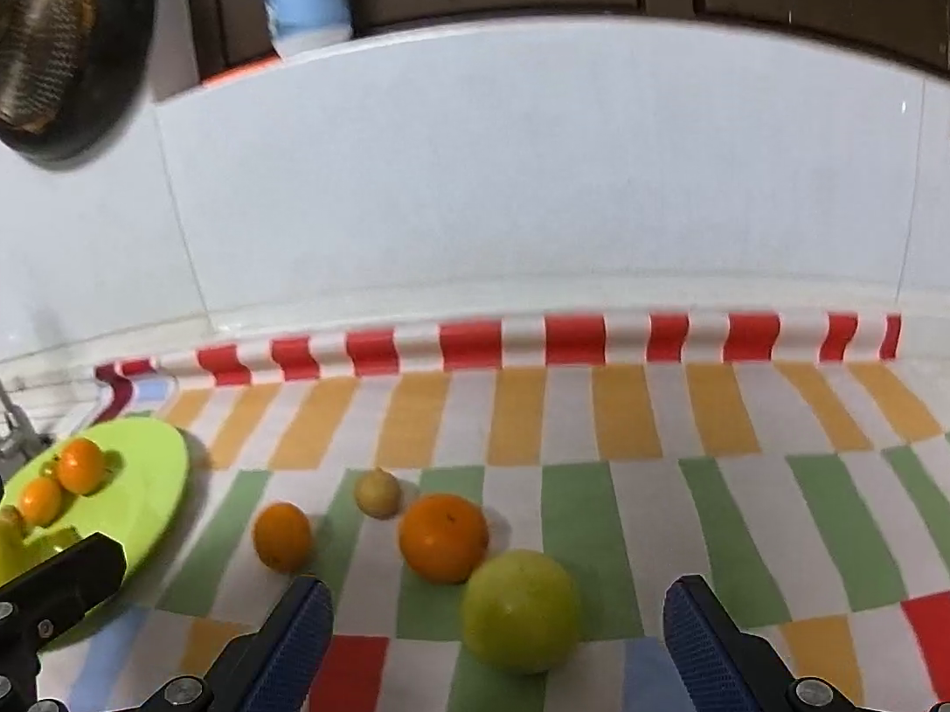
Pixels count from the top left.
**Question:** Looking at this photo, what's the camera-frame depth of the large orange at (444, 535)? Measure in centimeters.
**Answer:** 23.1 centimeters

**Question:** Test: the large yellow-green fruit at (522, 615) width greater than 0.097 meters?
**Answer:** no

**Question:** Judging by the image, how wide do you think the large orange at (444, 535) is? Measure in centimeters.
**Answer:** 4.1 centimeters

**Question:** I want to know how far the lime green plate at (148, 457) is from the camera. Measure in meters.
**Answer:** 0.329 meters

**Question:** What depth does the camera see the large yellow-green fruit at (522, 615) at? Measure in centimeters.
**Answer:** 18.8 centimeters

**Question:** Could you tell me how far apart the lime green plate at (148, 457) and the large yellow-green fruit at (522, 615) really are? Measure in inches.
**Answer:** 11.8 inches

